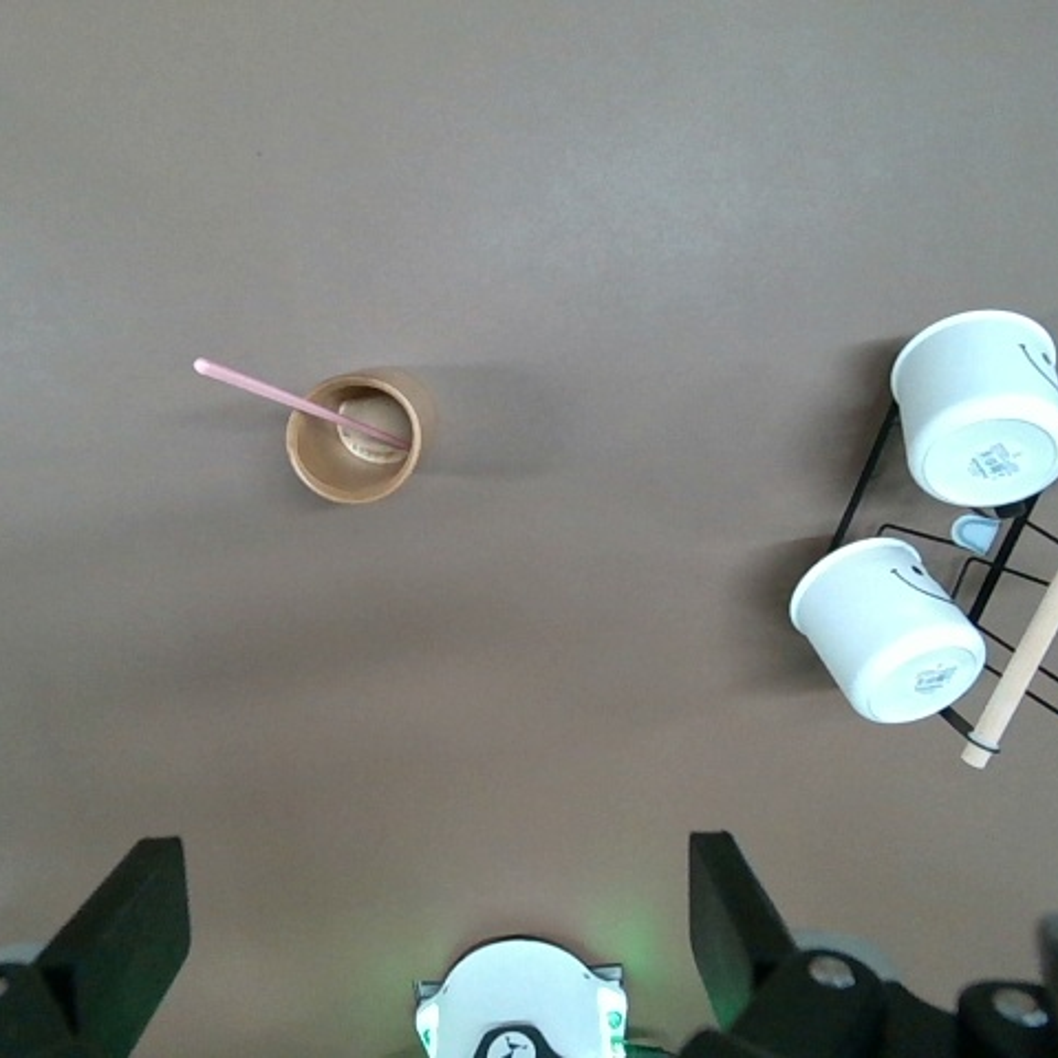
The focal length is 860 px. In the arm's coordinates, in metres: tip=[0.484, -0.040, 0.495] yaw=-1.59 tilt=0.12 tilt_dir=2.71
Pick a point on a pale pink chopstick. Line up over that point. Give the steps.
Pale pink chopstick: pixel (206, 369)
Spot straight below the gripper: (507, 462)
Gap right in the image ≈ -0.158 m
Gap up in the image ≈ 0.079 m
Image right, in the arm's axes = (cos(yaw), sin(yaw)) = (cos(-1.59), sin(-1.59)) = (-0.019, -1.000)
Image up, in the arm's axes = (-sin(yaw), cos(yaw)) = (1.000, -0.019)
Move = gap right × image right + gap up × image up = -0.158 × (-0.019, -1.000) + 0.079 × (1.000, -0.019) = (0.082, 0.156) m
Goal = tip + move = (0.484, -0.040) + (0.082, 0.156) = (0.566, 0.116) m
Length of the move = √(0.082² + 0.156²) = 0.176 m
Lined up before moving (within 0.02 m)? 0.176 ≥ 0.02, so no
